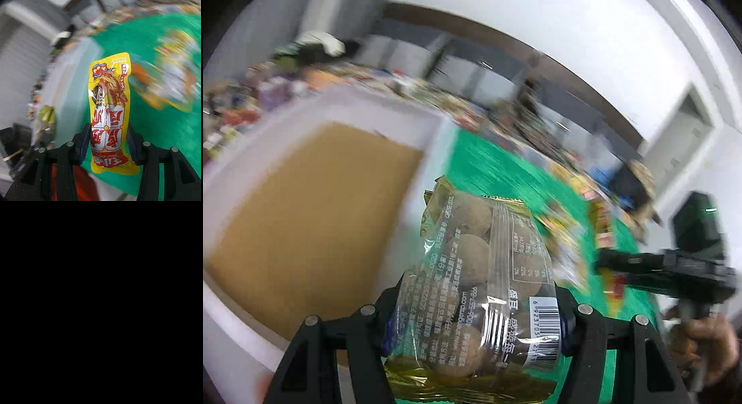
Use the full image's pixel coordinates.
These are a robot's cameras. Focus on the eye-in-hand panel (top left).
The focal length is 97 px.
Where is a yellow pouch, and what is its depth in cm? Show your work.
Location: (110, 112)
Edges: (90, 117), (129, 113)
Apparent size = sqrt((129 - 90)**2 + (117 - 113)**2) = 39 px
Physical size ~ 4.3 cm
Distance = focal length * physical size / apparent size = 97 * 4.3 / 39 = 10.7 cm
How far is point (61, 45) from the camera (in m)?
1.354
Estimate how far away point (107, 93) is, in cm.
10.7
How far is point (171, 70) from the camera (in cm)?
20.4
